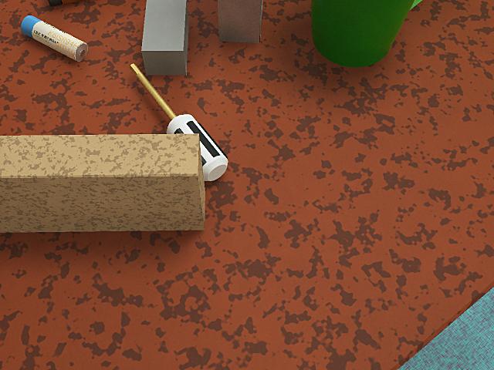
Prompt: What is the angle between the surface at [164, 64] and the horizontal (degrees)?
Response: Approx. 90 deg

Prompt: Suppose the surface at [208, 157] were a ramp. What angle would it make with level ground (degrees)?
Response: Approx. 8 deg

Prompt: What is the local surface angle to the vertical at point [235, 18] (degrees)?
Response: Approx. 0 deg

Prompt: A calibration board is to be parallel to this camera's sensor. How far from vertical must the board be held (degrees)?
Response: Approx. 61 deg

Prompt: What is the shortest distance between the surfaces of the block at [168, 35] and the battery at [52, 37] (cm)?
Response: Approx. 4.2 cm

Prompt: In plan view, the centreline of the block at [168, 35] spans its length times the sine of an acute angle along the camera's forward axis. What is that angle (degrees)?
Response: Approx. 90 deg

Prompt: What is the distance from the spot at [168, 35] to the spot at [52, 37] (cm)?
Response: Approx. 8.5 cm

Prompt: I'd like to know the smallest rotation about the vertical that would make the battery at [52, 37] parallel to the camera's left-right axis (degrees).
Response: Approx. 32 deg

